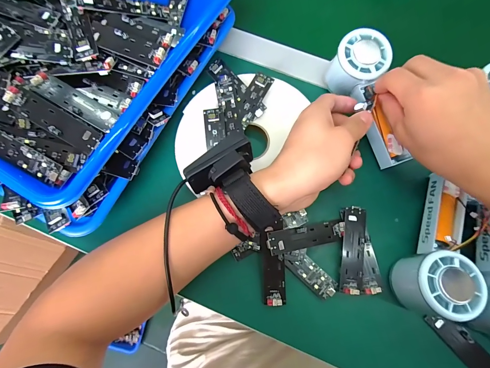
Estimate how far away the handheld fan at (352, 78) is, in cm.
30.9
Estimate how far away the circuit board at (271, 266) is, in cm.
28.0
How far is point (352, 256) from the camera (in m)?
0.286
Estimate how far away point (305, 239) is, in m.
0.282
